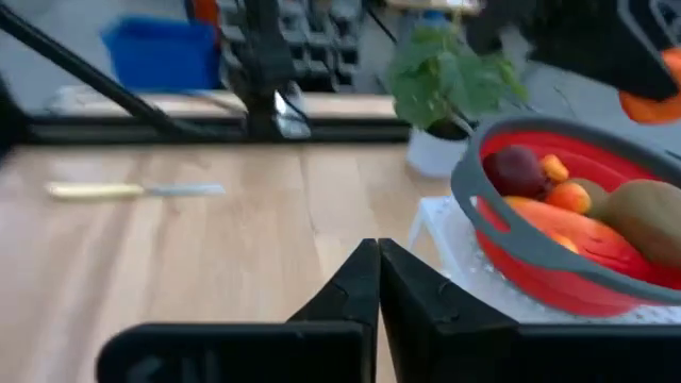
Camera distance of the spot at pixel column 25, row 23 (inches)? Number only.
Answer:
16.4
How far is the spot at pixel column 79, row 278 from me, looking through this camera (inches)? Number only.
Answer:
14.5
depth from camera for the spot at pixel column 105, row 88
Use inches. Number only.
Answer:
19.0
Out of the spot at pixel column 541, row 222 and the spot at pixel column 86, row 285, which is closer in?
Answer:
spot at pixel column 541, row 222
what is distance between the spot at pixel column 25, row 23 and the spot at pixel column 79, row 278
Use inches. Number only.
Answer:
12.6
